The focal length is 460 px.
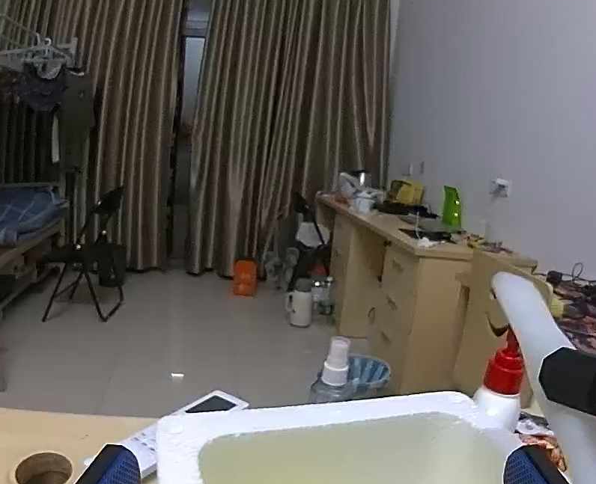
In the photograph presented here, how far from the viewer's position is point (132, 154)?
133.52 inches

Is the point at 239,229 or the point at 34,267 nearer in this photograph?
the point at 34,267

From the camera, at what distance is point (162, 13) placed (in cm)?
321.9

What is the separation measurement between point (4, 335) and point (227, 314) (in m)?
1.39

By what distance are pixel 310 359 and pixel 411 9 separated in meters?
2.77

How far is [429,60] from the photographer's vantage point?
2936 millimetres

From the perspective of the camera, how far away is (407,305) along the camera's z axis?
174.5 centimetres

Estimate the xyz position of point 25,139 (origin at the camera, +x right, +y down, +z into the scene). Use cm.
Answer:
(-218.8, -91.0, 321.6)

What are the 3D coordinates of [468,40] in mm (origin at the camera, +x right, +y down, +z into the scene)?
(977, -1233, 2431)

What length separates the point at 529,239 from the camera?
182.5cm

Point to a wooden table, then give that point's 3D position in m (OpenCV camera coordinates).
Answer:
(19,448), at (-0.282, 0.191, 0.363)

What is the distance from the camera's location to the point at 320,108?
3.56 metres

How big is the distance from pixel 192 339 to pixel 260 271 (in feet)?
3.94

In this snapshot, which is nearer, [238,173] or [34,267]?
[34,267]

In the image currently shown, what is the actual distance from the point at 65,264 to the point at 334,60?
2.50 meters

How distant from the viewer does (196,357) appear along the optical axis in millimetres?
2215

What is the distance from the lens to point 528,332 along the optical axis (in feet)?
0.54

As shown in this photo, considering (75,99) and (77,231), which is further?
(77,231)
